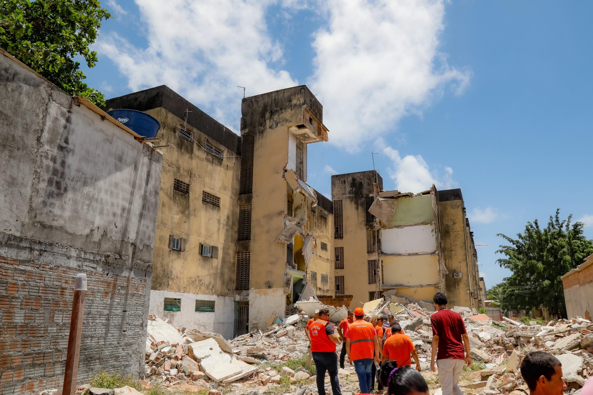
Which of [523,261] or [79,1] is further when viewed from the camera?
[523,261]

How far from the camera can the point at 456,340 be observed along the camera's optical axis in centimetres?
544

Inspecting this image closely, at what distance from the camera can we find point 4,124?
6273mm

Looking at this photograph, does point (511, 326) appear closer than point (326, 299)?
Yes

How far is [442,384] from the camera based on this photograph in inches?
212

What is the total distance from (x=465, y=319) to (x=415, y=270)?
6.37m

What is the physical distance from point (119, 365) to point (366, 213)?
25.8 m

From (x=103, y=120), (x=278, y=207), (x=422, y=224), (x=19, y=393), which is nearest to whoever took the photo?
(x=19, y=393)

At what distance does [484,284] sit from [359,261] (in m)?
43.7

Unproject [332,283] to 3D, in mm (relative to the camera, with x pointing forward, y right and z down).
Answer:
(31703, 2653, 6355)

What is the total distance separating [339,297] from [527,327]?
9.18 meters

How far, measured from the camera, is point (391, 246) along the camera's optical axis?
26.8 metres

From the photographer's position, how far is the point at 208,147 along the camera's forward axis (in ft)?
66.1

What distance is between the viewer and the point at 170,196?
1736 cm

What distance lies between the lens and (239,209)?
22125 millimetres

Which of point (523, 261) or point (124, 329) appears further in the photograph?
point (523, 261)

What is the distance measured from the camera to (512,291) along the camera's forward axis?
97.9 feet

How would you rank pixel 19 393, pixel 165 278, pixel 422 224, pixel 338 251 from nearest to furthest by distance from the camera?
1. pixel 19 393
2. pixel 165 278
3. pixel 422 224
4. pixel 338 251

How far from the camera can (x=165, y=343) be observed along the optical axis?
1089cm

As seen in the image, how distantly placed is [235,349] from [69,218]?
8121 mm

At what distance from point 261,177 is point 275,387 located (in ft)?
45.2

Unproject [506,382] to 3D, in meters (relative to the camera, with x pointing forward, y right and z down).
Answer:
(7.52, 3.66, 3.23)

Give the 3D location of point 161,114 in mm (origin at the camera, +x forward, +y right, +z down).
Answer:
(17547, -5520, -3395)
